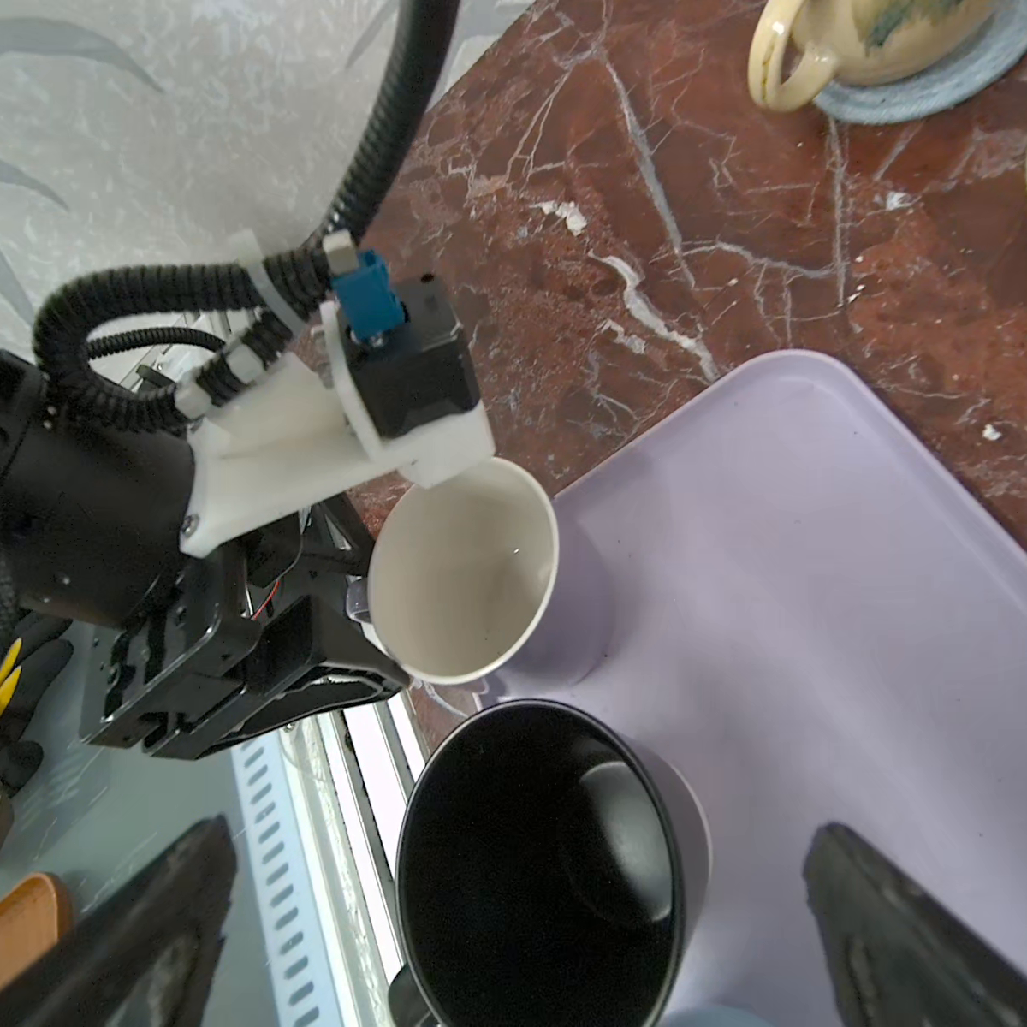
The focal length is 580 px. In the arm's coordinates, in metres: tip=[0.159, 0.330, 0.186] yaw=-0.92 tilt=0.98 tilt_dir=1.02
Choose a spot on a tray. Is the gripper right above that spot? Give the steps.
Tray: at (854, 665)
Going straight down, the gripper lands at: (708, 813)
Error right in the image ≈ 0.064 m
Error up in the image ≈ 0.051 m
Image right, in the arm's axes = (cos(yaw), sin(yaw)) = (cos(-0.92), sin(-0.92)) = (0.606, -0.796)
Image up, in the arm's axes = (-sin(yaw), cos(yaw)) = (0.796, 0.606)
Move = error right · image right + error up · image up = 0.064 · (0.606, -0.796) + 0.051 · (0.796, 0.606) = (0.079, -0.020) m
Goal = tip + move = (0.159, 0.330) + (0.079, -0.020) = (0.238, 0.310) m
Length of the move = √(0.079² + (-0.020)²) = 0.081 m
Lined up (within 0.02 m)? 0.081 ≥ 0.02, so no
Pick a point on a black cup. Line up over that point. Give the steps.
Black cup: at (552, 868)
Going straight down, the gripper lands at: (708, 813)
Error right in the image ≈ -0.063 m
Error up in the image ≈ -0.019 m
Image right, in the arm's axes = (cos(yaw), sin(yaw)) = (cos(-0.92), sin(-0.92)) = (0.606, -0.796)
Image up, in the arm's axes = (-sin(yaw), cos(yaw)) = (0.796, 0.606)
Move = error right · image right + error up · image up = -0.063 · (0.606, -0.796) + (-0.019) · (0.796, 0.606) = (-0.053, 0.039) m
Goal = tip + move = (0.159, 0.330) + (-0.053, 0.039) = (0.106, 0.369) m
Length of the move = √((-0.053)² + 0.039²) = 0.066 m
Already lined up (within 0.02 m)? 0.066 ≥ 0.02, so no
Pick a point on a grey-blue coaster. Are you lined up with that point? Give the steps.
Grey-blue coaster: at (923, 94)
Going straight down, the gripper lands at: (708, 813)
Error right in the image ≈ 0.149 m
Error up in the image ≈ 0.304 m
Image right, in the arm's axes = (cos(yaw), sin(yaw)) = (cos(-0.92), sin(-0.92)) = (0.606, -0.796)
Image up, in the arm's axes = (-sin(yaw), cos(yaw)) = (0.796, 0.606)
Move = error right · image right + error up · image up = 0.149 · (0.606, -0.796) + 0.304 · (0.796, 0.606) = (0.332, 0.066) m
Goal = tip + move = (0.159, 0.330) + (0.332, 0.066) = (0.491, 0.396) m
Length of the move = √(0.332² + 0.066²) = 0.338 m
Lined up (within 0.02 m)? 0.338 ≥ 0.02, so no
